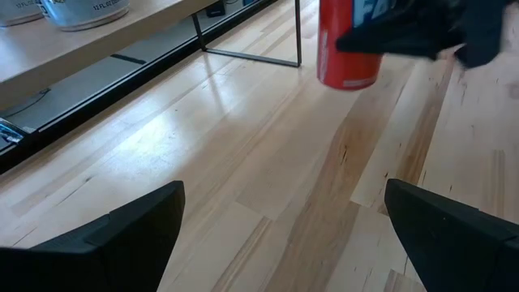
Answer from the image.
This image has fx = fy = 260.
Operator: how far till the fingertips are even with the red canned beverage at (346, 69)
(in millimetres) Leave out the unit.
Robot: 167
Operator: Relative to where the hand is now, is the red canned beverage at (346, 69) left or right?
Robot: right
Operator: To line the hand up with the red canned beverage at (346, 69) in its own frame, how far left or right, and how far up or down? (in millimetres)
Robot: 72 right and 41 up
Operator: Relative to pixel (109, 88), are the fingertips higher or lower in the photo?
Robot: lower
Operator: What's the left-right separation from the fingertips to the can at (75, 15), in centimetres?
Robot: 13.3 left
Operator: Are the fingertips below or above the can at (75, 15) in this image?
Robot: below
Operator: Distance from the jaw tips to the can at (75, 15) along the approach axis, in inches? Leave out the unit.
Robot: 3.7
